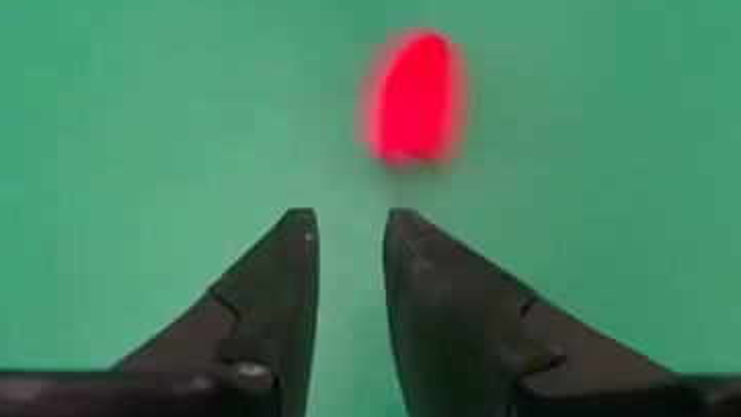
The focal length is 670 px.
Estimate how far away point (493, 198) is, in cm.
18.0
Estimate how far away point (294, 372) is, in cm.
6.6
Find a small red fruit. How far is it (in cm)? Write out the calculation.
Pixel: (415, 97)
Endpoints: (412, 31), (412, 165)
Apparent size = 165 − 31 = 134 px
Physical size ≈ 3.6 cm
Depth = focal length × physical size / apparent size = 670 × 3.6 / 134 = 18.0 cm
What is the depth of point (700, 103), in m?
0.179
